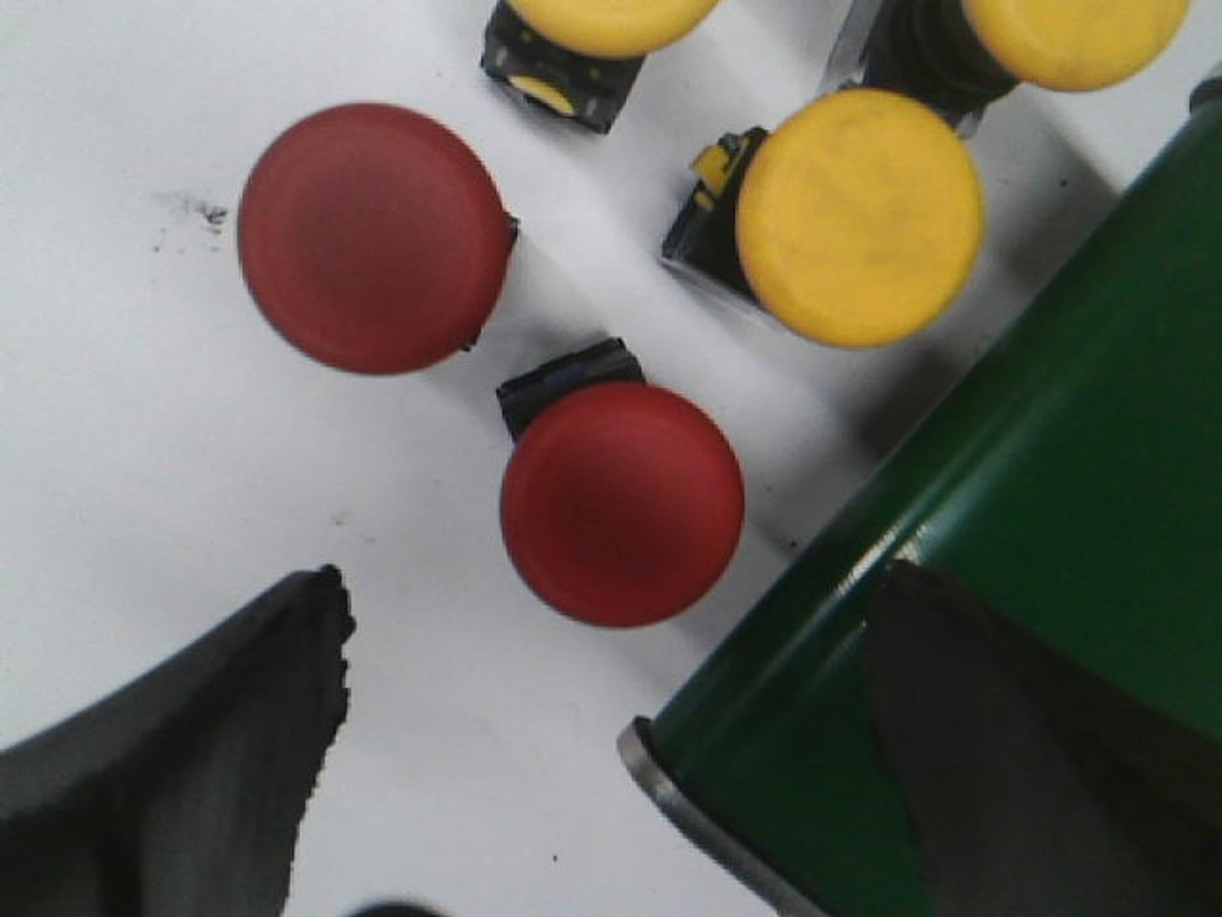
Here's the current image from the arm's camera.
is the red button at pixel x=371, y=218 thinner than 6 cm across
yes
Can you tell whether the yellow button at pixel x=863, y=199 is broader than 6 cm?
no
Work out how far the red button at pixel x=371, y=218 is from the camera's viewpoint.
~13.4 cm
Estimate the distance that separates the yellow button at pixel x=863, y=199 and the red button at pixel x=371, y=218.
~7.3 cm
